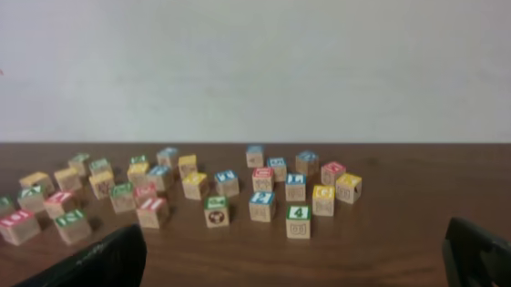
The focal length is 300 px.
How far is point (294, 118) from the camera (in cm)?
62.6
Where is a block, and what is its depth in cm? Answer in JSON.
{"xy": [298, 217], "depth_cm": 37.3}
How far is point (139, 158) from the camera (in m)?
0.536
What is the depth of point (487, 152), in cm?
57.2
